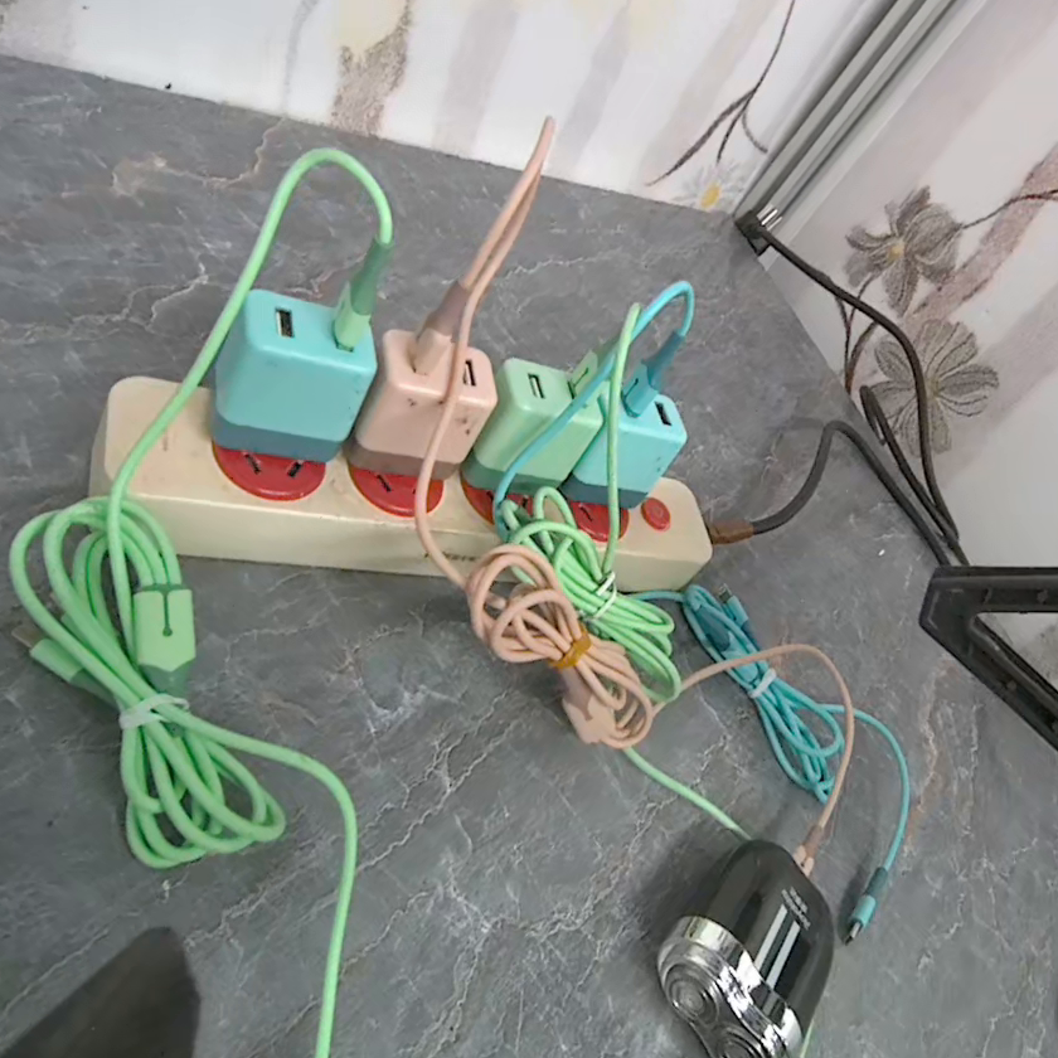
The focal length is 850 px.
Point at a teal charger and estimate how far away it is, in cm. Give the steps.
Location: (290, 383)
Edge pixels: (275, 458), (309, 303)
Span in the image = sqrt((309 - 275)^2 + (458 - 303)^2) = 159 px
Physical span ≈ 5.0 cm
Depth = focal length * physical span / span in the image = 850 * 5.0 / 159 = 26.7 cm
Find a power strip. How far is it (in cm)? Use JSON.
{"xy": [324, 525], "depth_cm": 29.0}
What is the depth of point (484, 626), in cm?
26.5
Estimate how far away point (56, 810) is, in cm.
22.2
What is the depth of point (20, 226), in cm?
31.4
